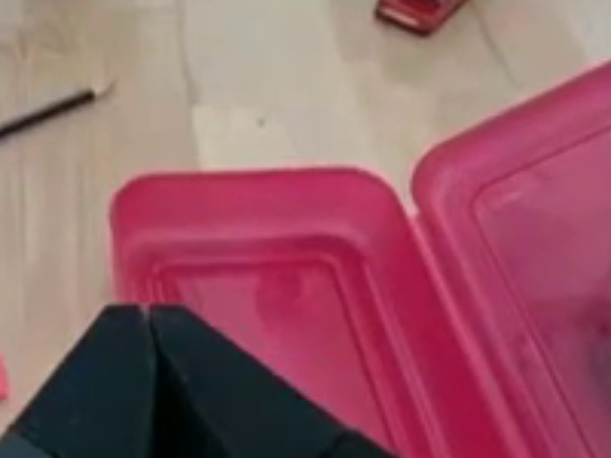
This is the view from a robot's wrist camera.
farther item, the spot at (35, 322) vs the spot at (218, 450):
spot at (35, 322)
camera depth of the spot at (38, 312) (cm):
45.8
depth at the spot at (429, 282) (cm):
46.7
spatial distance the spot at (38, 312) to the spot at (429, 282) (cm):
17.8
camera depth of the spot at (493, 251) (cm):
48.7
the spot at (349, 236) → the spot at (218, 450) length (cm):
42.3
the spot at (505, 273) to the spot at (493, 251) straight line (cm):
1.1
